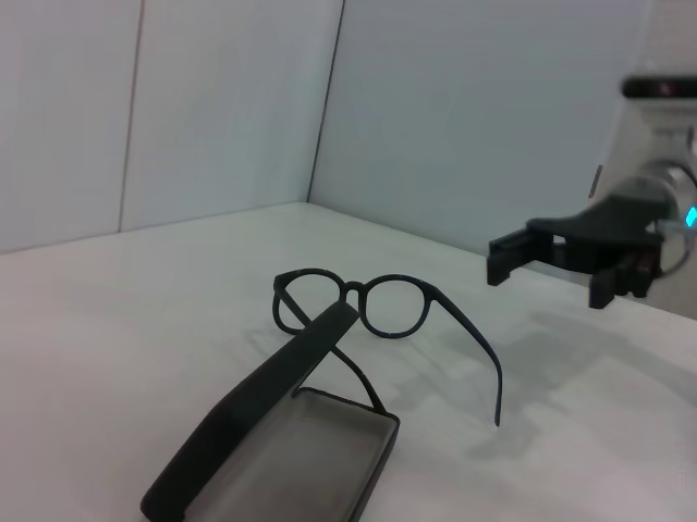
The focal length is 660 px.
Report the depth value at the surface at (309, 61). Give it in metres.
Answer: 0.906
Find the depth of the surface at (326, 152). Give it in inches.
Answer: 39.4
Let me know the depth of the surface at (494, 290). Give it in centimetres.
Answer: 76.8
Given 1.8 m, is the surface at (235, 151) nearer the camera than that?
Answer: Yes.
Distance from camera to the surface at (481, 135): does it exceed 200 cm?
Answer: No.
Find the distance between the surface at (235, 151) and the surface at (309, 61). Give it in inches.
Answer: 7.3
